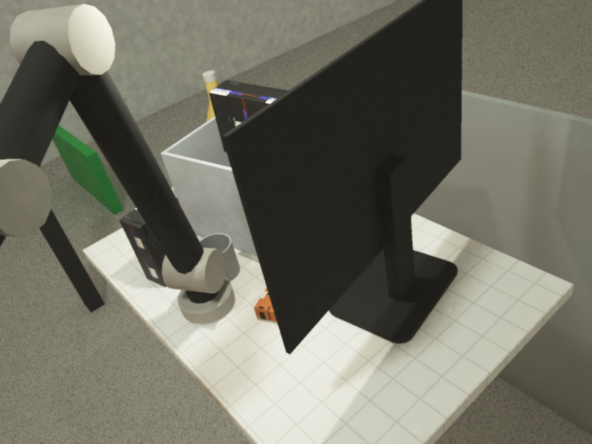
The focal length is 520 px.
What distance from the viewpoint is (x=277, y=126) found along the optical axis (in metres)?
0.594

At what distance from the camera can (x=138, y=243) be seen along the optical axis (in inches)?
41.31

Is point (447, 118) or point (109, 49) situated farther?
point (447, 118)

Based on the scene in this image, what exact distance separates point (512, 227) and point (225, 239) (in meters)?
0.795

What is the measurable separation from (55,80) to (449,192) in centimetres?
116.9

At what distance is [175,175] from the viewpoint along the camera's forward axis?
1132mm

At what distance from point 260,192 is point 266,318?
431 millimetres

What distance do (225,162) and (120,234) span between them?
0.319m

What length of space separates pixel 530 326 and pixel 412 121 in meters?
0.389

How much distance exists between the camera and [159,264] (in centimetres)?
107.2

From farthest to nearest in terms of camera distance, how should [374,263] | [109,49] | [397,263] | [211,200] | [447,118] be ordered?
[211,200] → [374,263] → [447,118] → [397,263] → [109,49]

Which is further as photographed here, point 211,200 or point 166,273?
point 211,200

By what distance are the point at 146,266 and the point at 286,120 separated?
0.615m

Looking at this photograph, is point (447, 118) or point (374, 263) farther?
point (374, 263)

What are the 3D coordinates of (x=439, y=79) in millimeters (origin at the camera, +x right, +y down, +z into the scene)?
(245, -243, 891)

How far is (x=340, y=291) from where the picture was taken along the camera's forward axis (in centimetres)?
81.0

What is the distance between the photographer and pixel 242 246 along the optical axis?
1140mm

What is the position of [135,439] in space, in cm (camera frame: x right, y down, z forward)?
(-57.3, 77.6, 186.0)

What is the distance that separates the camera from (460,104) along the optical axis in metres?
0.988

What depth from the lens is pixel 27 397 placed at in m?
2.105

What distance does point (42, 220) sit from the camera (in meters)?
0.583

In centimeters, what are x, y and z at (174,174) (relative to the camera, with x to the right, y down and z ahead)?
(-26.4, -10.3, 113.2)

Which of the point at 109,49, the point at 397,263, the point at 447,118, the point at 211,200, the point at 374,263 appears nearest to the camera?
the point at 109,49
